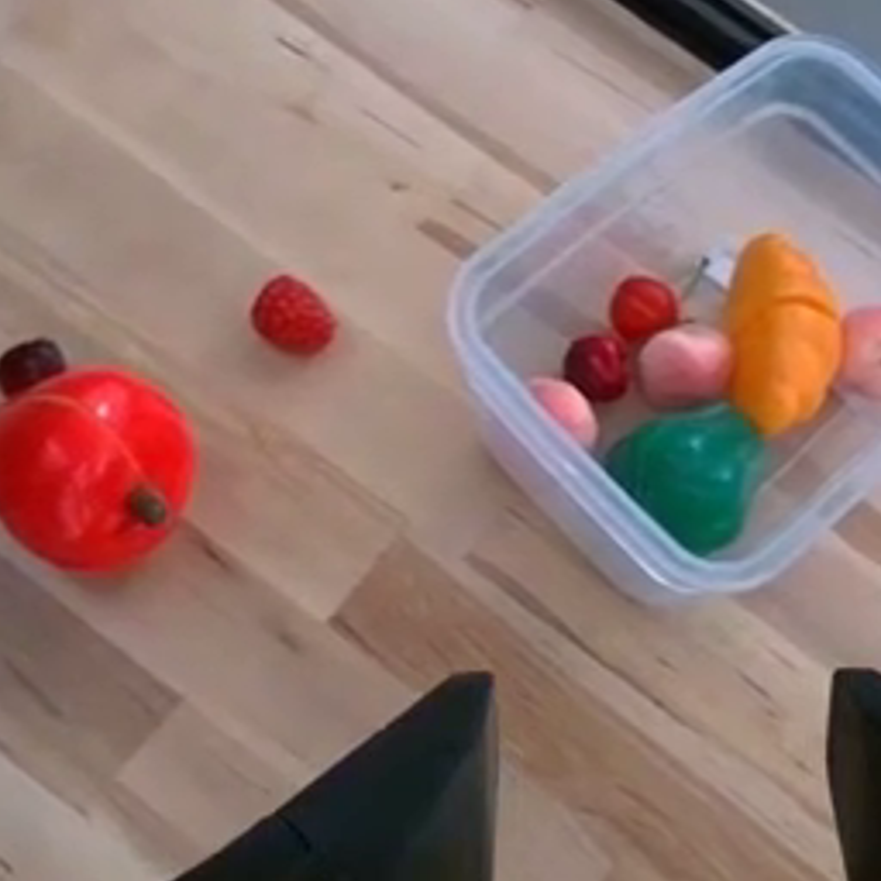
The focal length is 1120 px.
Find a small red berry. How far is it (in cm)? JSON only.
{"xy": [294, 318], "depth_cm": 37.0}
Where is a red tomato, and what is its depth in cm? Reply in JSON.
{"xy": [80, 449], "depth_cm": 31.0}
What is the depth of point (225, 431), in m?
0.37
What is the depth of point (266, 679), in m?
0.35
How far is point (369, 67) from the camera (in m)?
0.43
